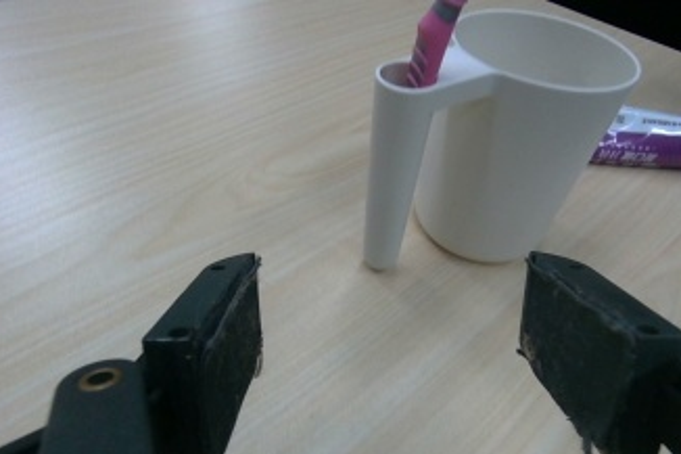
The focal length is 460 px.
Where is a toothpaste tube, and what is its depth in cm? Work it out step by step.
Position in the image: (654, 139)
Endpoints: (670, 167), (674, 115)
Size in pixels = √((674 - 670)² + (167 - 115)²) = 52 px
Actual size ≈ 3.3 cm
Depth = focal length · actual size / size in pixels = 460 · 3.3 / 52 = 29.2 cm
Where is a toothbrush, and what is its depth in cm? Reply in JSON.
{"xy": [439, 21], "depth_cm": 13.8}
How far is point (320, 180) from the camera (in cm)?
26.5
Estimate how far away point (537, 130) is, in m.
0.171
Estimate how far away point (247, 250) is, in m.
0.223
